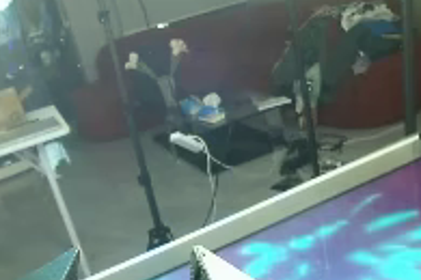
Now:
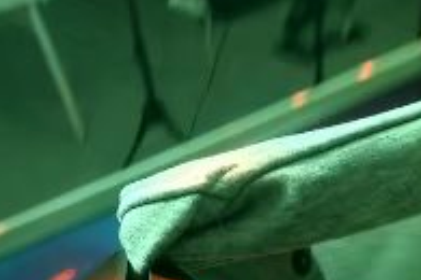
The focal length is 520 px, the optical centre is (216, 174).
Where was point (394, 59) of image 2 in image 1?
[385, 146]
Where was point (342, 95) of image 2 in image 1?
[339, 177]
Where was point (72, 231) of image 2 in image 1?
out of view
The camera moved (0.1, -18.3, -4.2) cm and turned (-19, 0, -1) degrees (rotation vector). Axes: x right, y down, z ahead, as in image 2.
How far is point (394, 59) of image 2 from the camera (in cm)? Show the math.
Same point in image 1: (385, 146)
Lens distortion: small
Without the rotation = (385, 146) rotated by (19, 0, 1) degrees = (400, -34)
Shift in y = -34 - 59 = -93 px
Pixels from centre = -34 - 174 = -208 px
Depth = (focal length * move down - pixels from centre * move ahead) / shift = (520 * (-18.3) - (-208) * (-4.2)) / (-93) = (-9516 - 873.6) / (-93) = -10389.6 / (-93) = 111.7 cm
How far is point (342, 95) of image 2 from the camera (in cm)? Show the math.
Same point in image 1: (339, 177)
Lens distortion: small
Without the rotation = (339, 177) rotated by (19, 0, 1) degrees = (347, 1)
Shift in y = 1 - 95 = -94 px
Pixels from centre = 1 - 174 = -173 px
Depth = (focal length * move down - pixels from centre * move ahead) / shift = (520 * (-18.3) - (-173) * (-4.2)) / (-94) = (-9516 - 726.6) / (-94) = -10242.6 / (-94) = 109.0 cm
